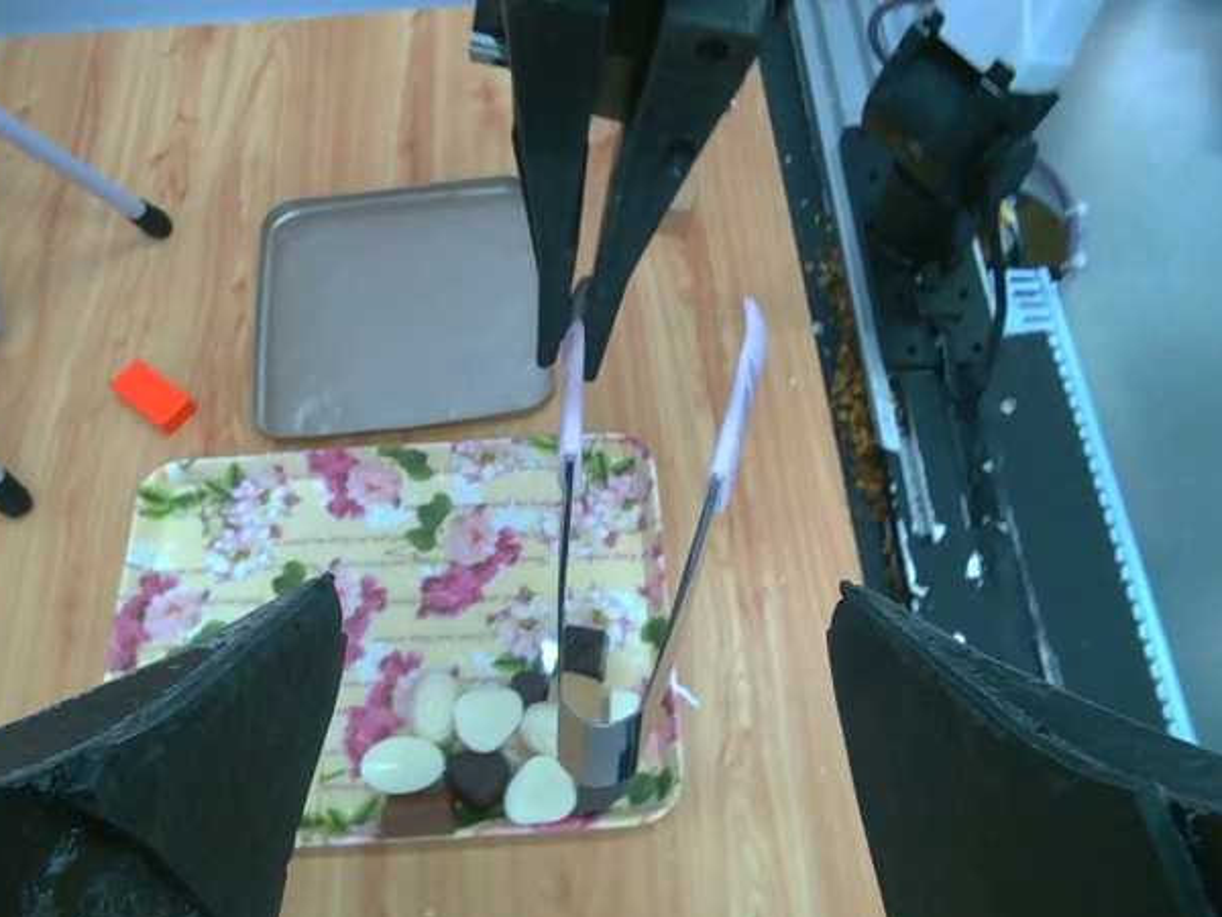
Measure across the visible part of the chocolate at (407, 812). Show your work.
Actual size ≈ 3.4 cm
Opposite edges: (382, 814), (453, 810)
Size in the image = √((453 − 382)² + (814 − 810)²) = 71 px
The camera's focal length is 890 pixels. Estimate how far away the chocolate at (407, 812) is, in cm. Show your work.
Distance from the camera = focal length × actual size / size in the image = 890 × 3.4 / 71 = 42.6 cm
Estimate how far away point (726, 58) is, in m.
0.188
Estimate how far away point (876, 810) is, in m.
0.126
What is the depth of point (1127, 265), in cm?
56.8
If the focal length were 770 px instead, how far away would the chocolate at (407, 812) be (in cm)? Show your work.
Distance from the camera = focal length × actual size / size in the image = 770 × 3.4 / 71 = 36.9 cm
